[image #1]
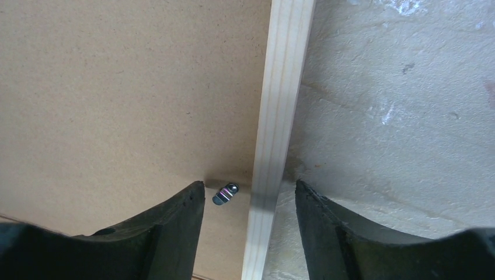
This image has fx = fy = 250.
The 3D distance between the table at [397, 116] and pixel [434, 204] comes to 5.7 centimetres.
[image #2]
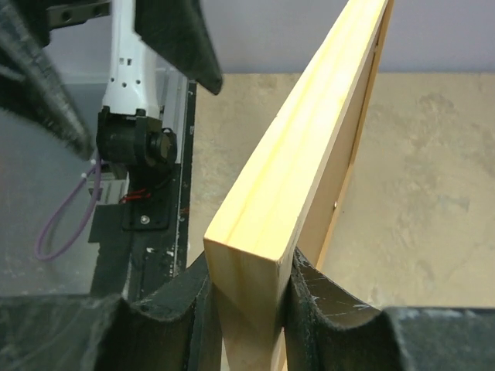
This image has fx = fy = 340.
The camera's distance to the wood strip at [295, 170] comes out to 9.8 centimetres.
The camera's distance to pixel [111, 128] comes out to 44.8 centimetres.
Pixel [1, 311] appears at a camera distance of 3.3 centimetres.
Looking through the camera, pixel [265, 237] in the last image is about 8.2 centimetres away.
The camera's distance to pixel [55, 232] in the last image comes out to 50.9 centimetres.
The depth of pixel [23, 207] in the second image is 53.5 centimetres.
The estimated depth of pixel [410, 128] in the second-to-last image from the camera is 11.8 centimetres.
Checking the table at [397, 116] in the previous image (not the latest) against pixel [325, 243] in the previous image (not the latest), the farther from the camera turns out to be the table at [397, 116] in the previous image (not the latest).
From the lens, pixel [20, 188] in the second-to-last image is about 23.5 centimetres away.
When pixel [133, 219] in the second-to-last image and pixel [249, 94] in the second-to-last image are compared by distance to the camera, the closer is pixel [133, 219] in the second-to-last image.
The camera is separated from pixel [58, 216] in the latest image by 52.5 centimetres.
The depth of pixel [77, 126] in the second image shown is 14.1 centimetres.
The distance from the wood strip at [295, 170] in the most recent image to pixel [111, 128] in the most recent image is 40.6 centimetres.
